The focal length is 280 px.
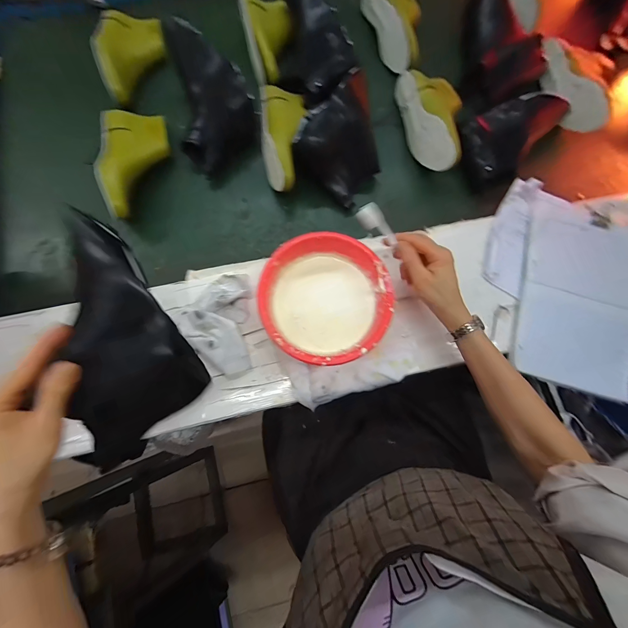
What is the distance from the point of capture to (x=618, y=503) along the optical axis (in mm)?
253

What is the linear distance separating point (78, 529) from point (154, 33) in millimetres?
939

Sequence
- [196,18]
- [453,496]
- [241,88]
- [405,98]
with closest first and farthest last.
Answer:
[453,496] < [241,88] < [405,98] < [196,18]

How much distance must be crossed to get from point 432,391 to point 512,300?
0.210m

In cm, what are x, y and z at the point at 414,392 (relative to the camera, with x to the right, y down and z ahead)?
(18.6, 14.5, 53.0)

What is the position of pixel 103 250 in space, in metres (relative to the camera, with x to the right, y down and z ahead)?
(-0.218, -0.066, 0.296)

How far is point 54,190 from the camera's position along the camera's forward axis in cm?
54.2

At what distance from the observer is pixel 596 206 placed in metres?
0.524

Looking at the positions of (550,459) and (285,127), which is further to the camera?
(285,127)

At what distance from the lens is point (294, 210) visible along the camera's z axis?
0.576 m

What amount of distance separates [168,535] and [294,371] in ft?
3.663

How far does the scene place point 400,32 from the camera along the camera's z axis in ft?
1.933

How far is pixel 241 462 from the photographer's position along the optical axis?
114.3 cm

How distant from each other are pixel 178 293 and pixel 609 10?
114.6cm

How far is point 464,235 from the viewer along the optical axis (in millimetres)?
505

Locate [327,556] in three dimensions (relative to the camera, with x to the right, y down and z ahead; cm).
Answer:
(1.2, 21.0, 24.7)

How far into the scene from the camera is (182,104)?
63.8 centimetres

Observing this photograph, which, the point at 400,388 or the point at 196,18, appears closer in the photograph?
the point at 400,388

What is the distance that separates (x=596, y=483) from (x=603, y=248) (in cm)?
45.3

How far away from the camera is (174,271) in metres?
0.540

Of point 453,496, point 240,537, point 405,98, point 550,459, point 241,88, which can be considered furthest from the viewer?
point 240,537

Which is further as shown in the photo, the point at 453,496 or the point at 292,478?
the point at 292,478

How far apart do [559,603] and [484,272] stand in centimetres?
43.6
